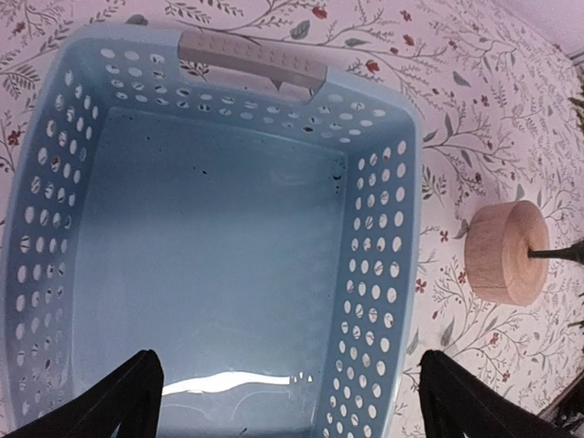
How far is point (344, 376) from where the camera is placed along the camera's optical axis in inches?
7.70

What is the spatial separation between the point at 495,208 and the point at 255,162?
0.789ft

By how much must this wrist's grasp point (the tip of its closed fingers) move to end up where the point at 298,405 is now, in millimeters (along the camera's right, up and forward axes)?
(7, -99, 121)

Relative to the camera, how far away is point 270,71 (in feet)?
0.501

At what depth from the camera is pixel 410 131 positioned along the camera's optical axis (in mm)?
174

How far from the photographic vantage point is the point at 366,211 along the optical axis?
20.9 cm

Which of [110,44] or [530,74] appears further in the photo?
[530,74]

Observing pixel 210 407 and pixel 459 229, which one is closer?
pixel 210 407

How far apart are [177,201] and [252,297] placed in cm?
8.4

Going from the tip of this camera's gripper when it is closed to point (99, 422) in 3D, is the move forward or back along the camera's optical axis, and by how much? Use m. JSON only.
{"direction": "back", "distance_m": 0.038}

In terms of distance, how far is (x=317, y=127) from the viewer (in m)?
0.207

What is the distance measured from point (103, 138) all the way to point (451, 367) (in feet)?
0.775

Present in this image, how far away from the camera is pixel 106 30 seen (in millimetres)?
122

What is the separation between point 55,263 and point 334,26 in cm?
30.0

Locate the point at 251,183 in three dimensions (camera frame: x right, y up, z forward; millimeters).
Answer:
(-27, 22, 219)

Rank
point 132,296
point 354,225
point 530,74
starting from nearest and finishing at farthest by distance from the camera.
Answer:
point 132,296 → point 354,225 → point 530,74

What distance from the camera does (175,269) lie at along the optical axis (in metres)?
0.198

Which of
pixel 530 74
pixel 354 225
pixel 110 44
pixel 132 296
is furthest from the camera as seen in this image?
pixel 530 74

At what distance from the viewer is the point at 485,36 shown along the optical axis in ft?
1.128

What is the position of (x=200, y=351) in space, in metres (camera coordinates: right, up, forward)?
(-0.062, -0.095, 0.197)

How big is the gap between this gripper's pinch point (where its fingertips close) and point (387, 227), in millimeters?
117

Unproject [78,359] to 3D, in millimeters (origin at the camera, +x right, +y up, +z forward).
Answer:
(-148, -102, 169)

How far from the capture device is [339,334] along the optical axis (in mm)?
213

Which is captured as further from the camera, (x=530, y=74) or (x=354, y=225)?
(x=530, y=74)

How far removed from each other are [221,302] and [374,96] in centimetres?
16.4

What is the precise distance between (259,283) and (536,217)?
0.287 m

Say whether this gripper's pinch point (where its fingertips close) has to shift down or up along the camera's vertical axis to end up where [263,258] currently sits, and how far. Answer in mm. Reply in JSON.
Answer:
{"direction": "up", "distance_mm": 21}
